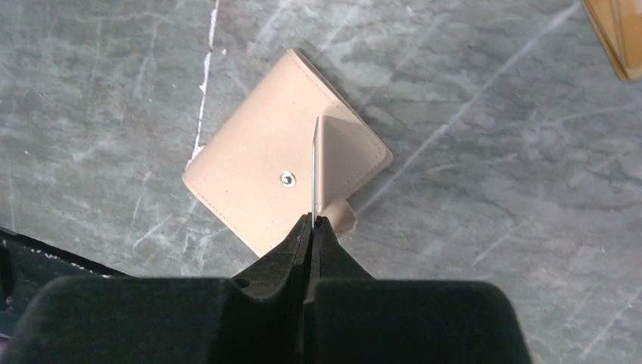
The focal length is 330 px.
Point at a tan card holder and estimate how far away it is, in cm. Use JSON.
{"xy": [248, 174], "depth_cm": 18.7}
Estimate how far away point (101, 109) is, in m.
0.208
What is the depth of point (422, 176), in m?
0.190
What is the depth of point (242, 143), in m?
0.182
